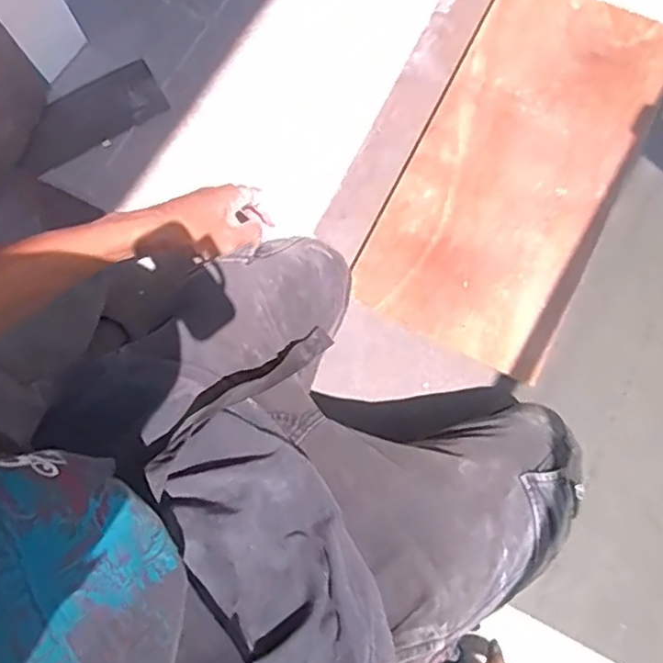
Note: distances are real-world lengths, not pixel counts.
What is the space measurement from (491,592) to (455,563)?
5.4 cm

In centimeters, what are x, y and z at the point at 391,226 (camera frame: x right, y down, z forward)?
(8.0, -14.0, 84.2)

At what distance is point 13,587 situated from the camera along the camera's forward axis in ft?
0.897

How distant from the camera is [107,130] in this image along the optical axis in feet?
3.026

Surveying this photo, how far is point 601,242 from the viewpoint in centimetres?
81.6

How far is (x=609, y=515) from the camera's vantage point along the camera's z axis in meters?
0.760

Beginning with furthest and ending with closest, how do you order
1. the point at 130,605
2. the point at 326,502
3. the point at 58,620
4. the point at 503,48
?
the point at 503,48, the point at 326,502, the point at 130,605, the point at 58,620

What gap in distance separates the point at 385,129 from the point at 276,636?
67.3 cm

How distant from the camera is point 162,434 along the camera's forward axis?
0.513 metres

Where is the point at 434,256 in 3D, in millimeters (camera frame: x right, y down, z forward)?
(135, -98, 831)

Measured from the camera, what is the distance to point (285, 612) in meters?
0.467

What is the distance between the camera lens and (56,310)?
82.6 centimetres

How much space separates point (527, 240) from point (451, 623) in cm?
49.0

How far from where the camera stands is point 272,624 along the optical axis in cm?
45.8

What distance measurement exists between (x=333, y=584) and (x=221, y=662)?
0.452 ft

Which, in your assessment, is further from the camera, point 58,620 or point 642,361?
point 642,361

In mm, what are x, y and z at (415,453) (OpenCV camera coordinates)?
(77, 111, 588)

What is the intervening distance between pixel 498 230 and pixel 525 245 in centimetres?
4.1

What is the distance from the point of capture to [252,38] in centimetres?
92.7

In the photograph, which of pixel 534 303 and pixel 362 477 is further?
pixel 534 303

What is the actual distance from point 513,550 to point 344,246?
43.6 centimetres

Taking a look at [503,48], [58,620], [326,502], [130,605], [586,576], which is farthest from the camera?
[503,48]

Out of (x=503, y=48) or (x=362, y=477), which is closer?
(x=362, y=477)
